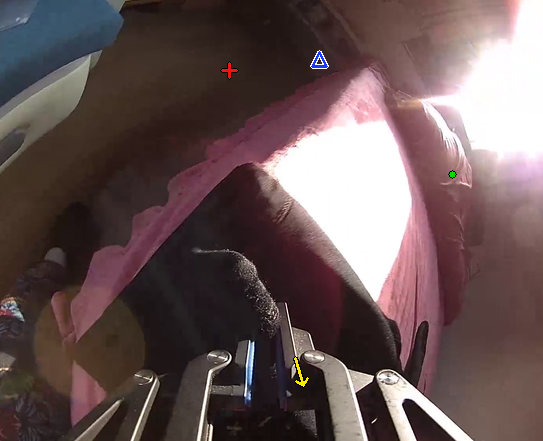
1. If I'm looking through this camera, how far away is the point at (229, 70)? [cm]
94.6 centimetres
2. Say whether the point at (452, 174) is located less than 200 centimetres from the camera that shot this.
yes
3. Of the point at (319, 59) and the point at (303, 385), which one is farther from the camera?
the point at (319, 59)
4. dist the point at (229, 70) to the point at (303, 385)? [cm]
116.8 centimetres
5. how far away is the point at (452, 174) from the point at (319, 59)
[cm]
105.1 centimetres
